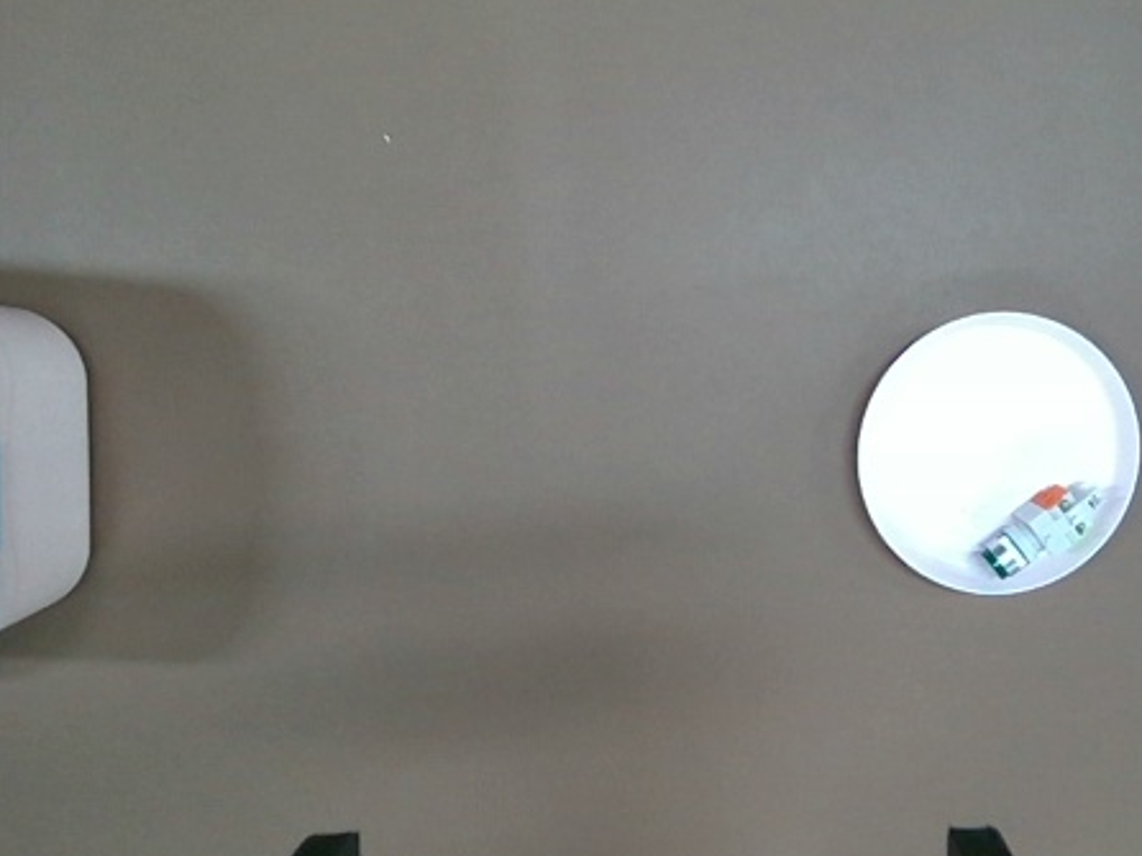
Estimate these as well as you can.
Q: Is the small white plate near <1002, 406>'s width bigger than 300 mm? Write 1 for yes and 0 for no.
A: 0
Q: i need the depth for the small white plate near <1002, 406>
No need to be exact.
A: 0.65 m
